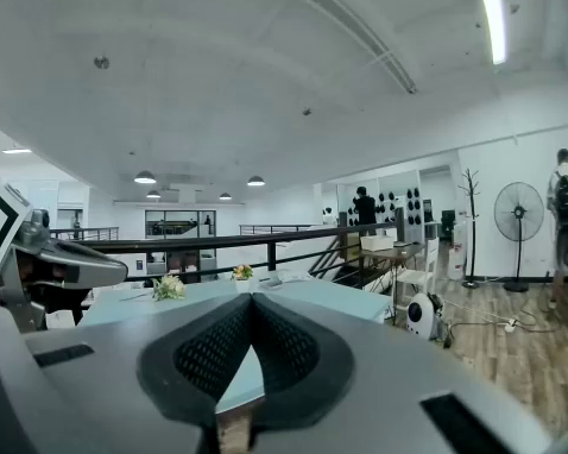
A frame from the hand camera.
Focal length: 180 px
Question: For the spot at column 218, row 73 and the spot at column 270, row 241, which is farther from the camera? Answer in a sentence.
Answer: The spot at column 218, row 73 is farther.

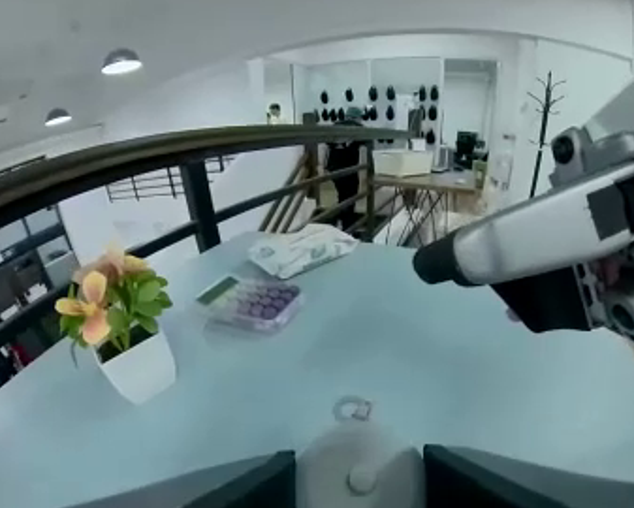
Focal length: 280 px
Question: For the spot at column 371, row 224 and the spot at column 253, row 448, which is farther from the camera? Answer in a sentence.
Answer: The spot at column 371, row 224 is farther.

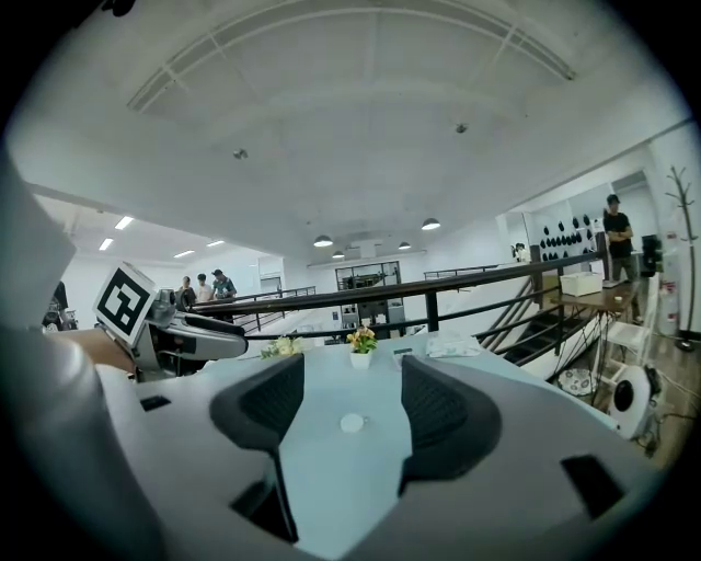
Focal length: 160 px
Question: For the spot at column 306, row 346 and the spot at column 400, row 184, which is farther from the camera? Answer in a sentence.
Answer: The spot at column 400, row 184 is farther.

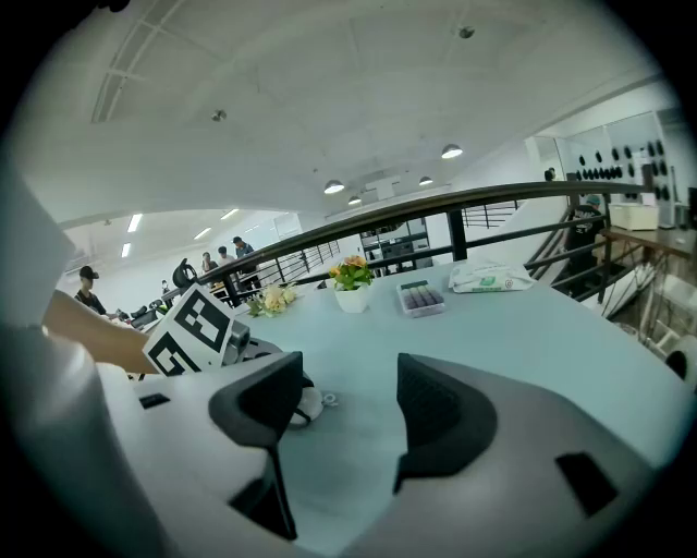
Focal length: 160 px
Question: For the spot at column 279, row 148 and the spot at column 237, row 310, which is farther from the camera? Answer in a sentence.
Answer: The spot at column 279, row 148 is farther.

